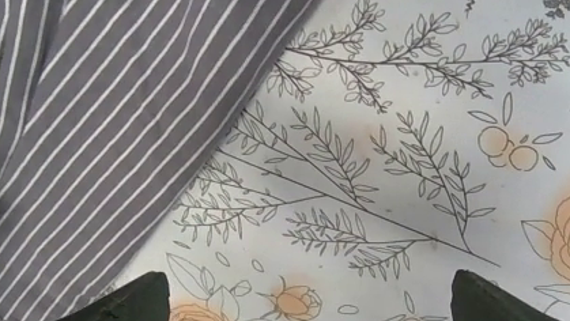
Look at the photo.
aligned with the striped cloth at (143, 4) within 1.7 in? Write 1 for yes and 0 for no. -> 0
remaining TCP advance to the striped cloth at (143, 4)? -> Ignoring sideways offset, the striped cloth at (143, 4) is ahead of the fingertips along the gripper's pointing direction by 0.077 m.
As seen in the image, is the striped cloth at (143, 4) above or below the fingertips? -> The striped cloth at (143, 4) appears above the fingertips in the image.
